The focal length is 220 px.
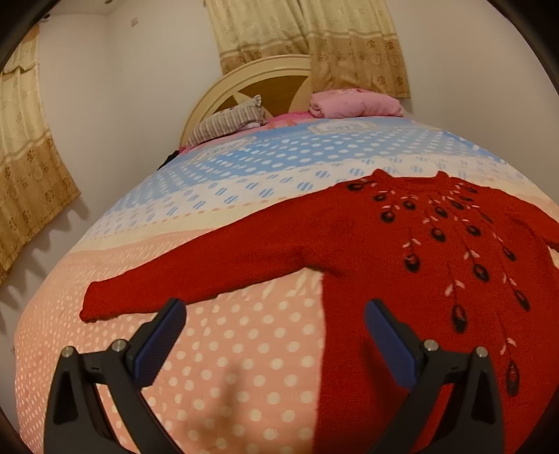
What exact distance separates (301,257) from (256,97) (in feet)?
5.406

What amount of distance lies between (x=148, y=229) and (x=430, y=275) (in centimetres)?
49.1

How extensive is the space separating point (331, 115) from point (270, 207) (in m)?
1.013

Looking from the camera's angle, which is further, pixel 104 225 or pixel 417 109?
pixel 417 109

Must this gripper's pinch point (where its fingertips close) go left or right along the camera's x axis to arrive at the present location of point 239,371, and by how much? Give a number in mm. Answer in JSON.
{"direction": "left", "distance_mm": 27}

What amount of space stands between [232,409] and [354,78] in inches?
72.93

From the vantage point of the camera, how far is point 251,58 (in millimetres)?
1238

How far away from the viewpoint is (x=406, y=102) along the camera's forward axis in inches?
50.44

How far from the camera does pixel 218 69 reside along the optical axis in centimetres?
133.1

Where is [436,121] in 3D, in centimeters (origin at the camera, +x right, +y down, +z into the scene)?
(148.4, -106.7, 128.5)

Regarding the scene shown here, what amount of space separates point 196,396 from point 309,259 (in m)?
0.174

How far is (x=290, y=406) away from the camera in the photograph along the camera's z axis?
116 millimetres

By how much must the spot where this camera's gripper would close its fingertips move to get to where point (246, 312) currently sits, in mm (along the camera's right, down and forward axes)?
(-25, 37, 66)

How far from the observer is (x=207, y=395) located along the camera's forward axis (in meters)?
0.132

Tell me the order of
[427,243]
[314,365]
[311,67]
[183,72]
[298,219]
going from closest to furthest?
1. [314,365]
2. [427,243]
3. [298,219]
4. [311,67]
5. [183,72]

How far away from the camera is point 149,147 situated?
178.8 centimetres

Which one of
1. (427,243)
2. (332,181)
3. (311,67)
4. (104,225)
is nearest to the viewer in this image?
(427,243)

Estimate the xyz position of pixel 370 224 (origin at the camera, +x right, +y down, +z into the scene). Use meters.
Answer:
(0.124, -0.018, 0.251)

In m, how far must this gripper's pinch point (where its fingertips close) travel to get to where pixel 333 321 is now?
0.067

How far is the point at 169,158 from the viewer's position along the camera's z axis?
1.700 meters

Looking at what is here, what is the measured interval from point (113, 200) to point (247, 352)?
193.6 cm

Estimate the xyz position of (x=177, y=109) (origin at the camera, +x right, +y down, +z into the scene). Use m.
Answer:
(-0.869, -1.183, 1.556)

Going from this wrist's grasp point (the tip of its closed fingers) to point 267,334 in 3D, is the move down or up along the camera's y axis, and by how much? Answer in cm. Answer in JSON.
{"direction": "down", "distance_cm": 4.8}

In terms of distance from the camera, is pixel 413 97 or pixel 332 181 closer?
pixel 332 181

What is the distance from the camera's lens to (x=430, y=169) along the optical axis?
349mm

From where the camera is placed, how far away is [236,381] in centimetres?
14.0

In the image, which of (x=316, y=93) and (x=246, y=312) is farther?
(x=316, y=93)
